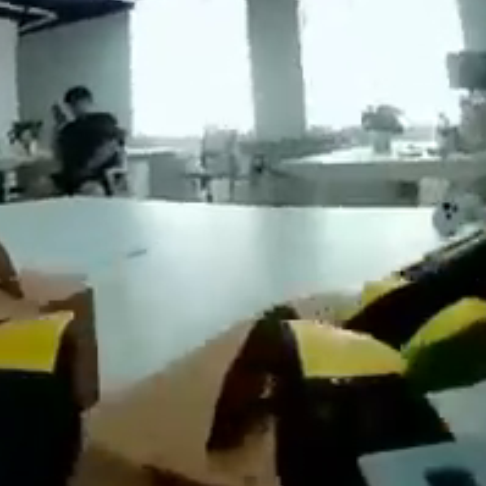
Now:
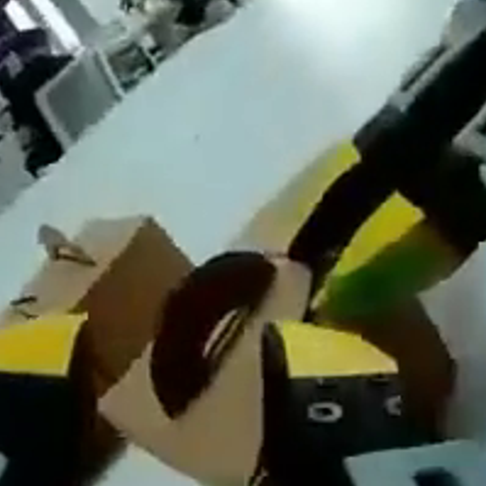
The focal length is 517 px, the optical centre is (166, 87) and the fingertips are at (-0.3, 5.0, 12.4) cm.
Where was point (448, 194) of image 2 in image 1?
out of view
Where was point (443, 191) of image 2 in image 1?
out of view
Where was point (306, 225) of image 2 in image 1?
[363, 313]
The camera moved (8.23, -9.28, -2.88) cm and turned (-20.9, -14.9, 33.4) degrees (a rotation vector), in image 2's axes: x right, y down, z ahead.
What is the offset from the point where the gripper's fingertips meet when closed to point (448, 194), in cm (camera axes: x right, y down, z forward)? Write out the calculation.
Same point in image 1: out of view, so can't triangulate
Depth by eye: about 13.3 cm
Right of the camera: about 8.3 cm
Down from the camera: about 3.1 cm
From the fingertips = (right, down, depth) - fingertips = (8.3, 3.1, 13.3) - (-0.3, 5.0, 12.4) = (8.6, -1.9, 0.9) cm
Is that point where the fingertips would close? no
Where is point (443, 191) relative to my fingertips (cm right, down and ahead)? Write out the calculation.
Same point in image 1: out of view, so can't triangulate
Depth by eye: about 13.5 cm
Right of the camera: about 8.2 cm
Down from the camera: about 3.1 cm
From the fingertips = (right, down, depth) - fingertips = (8.2, 3.1, 13.5) - (-0.3, 5.0, 12.4) = (8.5, -1.9, 1.1) cm
Is that point where the fingertips would close? no
